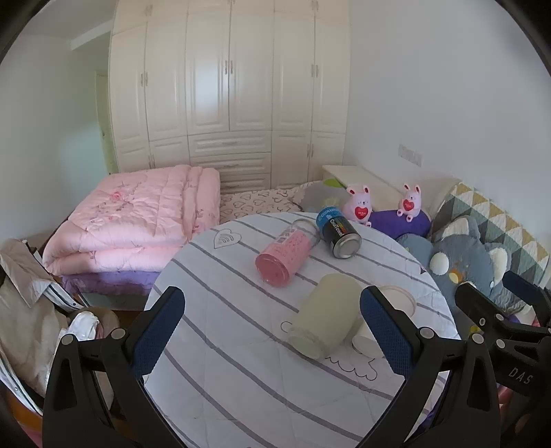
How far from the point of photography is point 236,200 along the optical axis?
1604mm

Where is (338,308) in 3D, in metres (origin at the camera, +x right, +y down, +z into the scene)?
(0.087, 0.103, 0.248)

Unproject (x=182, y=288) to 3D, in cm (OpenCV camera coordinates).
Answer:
(-15.6, 10.9, 34.4)

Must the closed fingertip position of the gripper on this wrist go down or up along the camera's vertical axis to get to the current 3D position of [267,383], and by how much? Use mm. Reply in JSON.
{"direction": "down", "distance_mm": 161}

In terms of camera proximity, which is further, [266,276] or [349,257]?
[349,257]

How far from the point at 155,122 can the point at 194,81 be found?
53.3 centimetres

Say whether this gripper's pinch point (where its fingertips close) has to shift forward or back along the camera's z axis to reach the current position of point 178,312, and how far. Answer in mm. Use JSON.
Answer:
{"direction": "back", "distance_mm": 35}

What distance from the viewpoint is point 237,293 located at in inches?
13.58

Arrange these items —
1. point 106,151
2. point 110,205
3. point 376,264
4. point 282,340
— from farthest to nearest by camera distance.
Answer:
point 106,151, point 110,205, point 376,264, point 282,340

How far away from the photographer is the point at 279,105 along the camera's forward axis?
1773 mm

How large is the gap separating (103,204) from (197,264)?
1.000 meters

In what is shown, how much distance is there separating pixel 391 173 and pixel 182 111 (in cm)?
188.5

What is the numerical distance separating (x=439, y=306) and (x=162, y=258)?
91.3cm

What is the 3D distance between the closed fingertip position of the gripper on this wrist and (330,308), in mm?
155

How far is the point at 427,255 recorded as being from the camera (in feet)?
2.359

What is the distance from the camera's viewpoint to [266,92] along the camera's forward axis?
66.30 inches

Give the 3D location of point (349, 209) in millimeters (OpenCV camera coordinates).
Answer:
(307, -71, 788)

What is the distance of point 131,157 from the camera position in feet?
5.610

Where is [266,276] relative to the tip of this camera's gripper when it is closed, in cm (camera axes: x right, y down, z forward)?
(-0.7, 5.0, 23.3)

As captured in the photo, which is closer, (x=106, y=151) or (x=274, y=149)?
(x=274, y=149)

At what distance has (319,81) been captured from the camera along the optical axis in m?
1.684

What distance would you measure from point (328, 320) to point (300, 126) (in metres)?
2.017

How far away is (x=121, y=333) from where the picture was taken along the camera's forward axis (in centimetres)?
6.1

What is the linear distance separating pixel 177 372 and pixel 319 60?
7.669 ft

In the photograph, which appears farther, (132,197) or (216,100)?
(216,100)

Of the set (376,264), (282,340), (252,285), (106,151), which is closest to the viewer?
(282,340)

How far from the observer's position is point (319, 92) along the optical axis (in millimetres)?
1751
